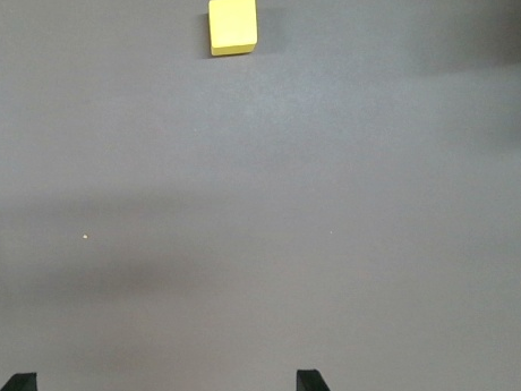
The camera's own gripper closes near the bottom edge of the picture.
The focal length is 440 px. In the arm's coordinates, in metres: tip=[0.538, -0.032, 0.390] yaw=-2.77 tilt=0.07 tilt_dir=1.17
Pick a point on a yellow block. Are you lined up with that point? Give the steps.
Yellow block: pixel (232, 16)
Going straight down, the gripper lands at: (199, 215)
Offset right in the image ≈ 0.039 m
Offset up in the image ≈ 0.222 m
Image right, in the arm's axes = (cos(yaw), sin(yaw)) = (cos(-2.77), sin(-2.77)) = (-0.932, -0.363)
Image up, in the arm's axes = (-sin(yaw), cos(yaw)) = (0.363, -0.932)
Move = offset right × image right + offset up × image up = 0.039 × (-0.932, -0.363) + 0.222 × (0.363, -0.932) = (0.044, -0.221) m
Goal = tip + move = (0.538, -0.032) + (0.044, -0.221) = (0.582, -0.253) m
Length of the move = √(0.044² + (-0.221)²) = 0.225 m
Lined up (within 0.02 m)? 0.225 ≥ 0.02, so no
